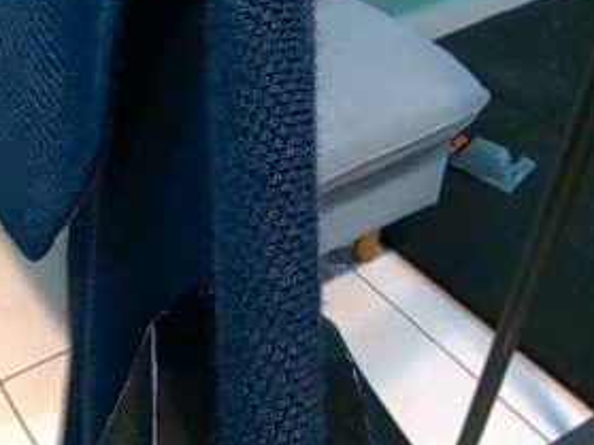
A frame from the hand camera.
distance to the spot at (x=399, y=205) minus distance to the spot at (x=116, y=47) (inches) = 38.5
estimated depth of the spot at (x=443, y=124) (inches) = 41.5
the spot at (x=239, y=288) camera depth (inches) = 2.7
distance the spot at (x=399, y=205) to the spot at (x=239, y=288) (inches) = 39.9
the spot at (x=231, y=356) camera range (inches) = 2.7
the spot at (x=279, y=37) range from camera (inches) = 2.8
